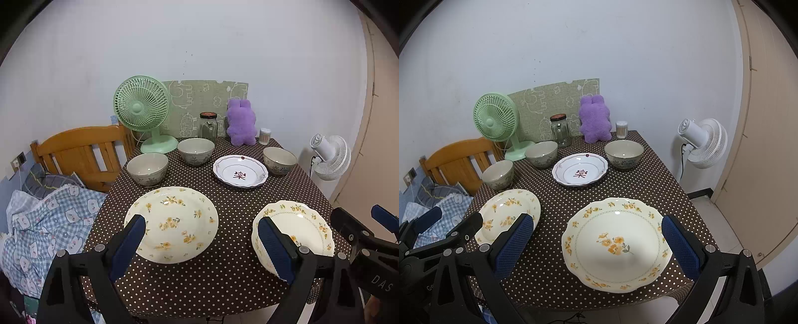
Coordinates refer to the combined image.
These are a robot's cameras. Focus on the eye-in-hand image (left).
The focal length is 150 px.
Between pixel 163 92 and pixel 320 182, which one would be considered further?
pixel 320 182

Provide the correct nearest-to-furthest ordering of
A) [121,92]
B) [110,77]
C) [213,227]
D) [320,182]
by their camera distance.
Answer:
[213,227] → [121,92] → [110,77] → [320,182]

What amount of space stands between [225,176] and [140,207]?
0.254 metres

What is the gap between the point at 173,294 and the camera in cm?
20.0

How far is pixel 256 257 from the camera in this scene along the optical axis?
0.841 feet

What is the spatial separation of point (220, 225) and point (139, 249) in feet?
0.584

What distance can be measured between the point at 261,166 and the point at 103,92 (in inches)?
29.76

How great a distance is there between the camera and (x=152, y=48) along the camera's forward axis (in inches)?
18.50

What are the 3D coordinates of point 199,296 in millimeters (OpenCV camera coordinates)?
(-2, 210, 198)

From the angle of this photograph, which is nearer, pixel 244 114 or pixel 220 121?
pixel 244 114

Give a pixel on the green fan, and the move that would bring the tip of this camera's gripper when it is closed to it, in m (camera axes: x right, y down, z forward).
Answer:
(137, 108), offset (-0.204, -0.242, 0.302)

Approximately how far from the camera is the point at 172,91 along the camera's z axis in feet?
1.956

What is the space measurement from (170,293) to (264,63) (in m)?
0.851

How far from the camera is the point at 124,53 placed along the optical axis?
0.460m

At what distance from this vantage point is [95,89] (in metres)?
0.534

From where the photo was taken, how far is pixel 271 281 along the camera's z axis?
0.211 meters

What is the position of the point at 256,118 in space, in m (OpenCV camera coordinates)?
(0.271, -0.269, 0.686)

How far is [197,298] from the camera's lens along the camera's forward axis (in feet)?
0.641
